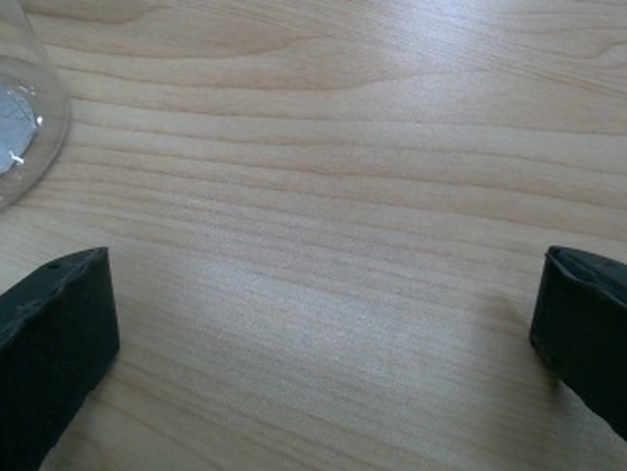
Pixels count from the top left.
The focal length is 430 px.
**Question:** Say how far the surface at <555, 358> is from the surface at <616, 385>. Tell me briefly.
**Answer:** roughly 1.4 cm

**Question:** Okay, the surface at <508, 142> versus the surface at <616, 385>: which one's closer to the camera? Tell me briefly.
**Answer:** The nearer one is the surface at <616, 385>.

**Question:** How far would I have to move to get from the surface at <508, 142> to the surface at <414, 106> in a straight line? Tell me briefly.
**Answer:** They're about 2.8 cm apart.

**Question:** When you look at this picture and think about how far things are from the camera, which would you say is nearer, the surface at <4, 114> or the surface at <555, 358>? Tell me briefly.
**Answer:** Going with the surface at <555, 358>.

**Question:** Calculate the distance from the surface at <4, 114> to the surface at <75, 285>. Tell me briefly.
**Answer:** I get 7.9 cm.

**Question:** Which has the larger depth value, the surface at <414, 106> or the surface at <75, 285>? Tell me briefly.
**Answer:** The surface at <414, 106> is the farther one.

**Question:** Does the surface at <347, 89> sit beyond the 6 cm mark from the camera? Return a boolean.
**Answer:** True

